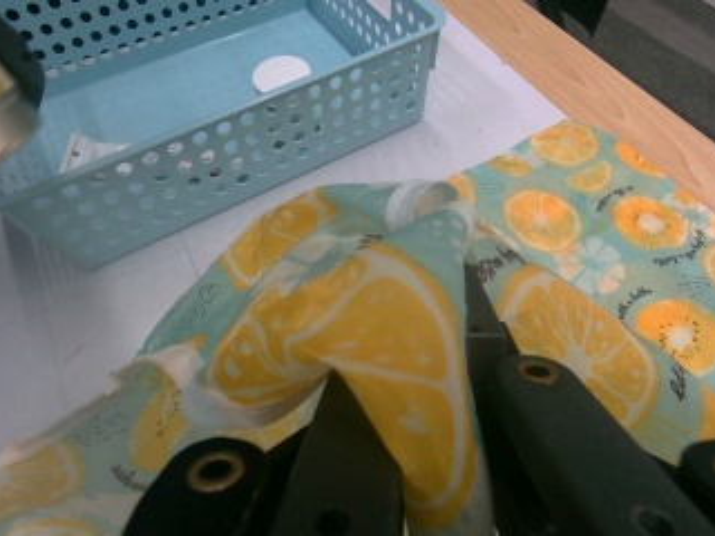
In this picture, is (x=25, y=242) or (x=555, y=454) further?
(x=25, y=242)

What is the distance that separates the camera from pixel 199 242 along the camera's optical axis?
33.1 centimetres

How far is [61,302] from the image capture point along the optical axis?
313 millimetres

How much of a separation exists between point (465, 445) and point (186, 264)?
28.6cm

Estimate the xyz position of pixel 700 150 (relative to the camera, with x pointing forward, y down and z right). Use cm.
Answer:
(36.9, -9.3, 27.2)

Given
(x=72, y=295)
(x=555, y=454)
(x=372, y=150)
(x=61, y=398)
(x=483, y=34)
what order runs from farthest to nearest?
(x=483, y=34) → (x=372, y=150) → (x=72, y=295) → (x=61, y=398) → (x=555, y=454)

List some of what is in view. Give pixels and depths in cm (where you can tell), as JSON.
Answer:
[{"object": "basket", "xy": [242, 144], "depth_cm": 30.2}, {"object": "bag", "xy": [376, 324]}]

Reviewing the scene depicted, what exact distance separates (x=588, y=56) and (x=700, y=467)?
0.478 meters

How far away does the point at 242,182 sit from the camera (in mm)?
330

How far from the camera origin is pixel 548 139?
0.358 meters

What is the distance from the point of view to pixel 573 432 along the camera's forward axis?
0.191 feet

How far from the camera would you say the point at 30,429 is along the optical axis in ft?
0.892

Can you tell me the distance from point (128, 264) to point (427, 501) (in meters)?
0.307

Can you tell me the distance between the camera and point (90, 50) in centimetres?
40.6

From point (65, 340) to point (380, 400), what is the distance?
11.52 inches

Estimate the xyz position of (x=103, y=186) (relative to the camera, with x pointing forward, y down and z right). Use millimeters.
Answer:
(274, -45, -140)

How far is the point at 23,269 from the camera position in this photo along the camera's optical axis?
329 mm

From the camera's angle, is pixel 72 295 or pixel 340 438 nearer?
pixel 340 438
